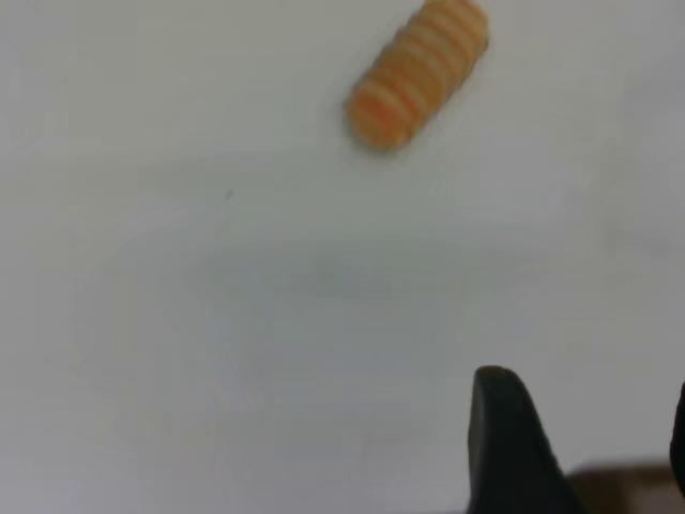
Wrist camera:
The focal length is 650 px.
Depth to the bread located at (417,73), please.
0.487 metres
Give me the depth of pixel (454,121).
0.518 metres
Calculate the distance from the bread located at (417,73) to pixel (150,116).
0.212 metres
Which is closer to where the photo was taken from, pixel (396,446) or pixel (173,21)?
Pixel (396,446)
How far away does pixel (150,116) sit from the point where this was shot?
0.521 metres
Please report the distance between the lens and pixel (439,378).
0.437 metres
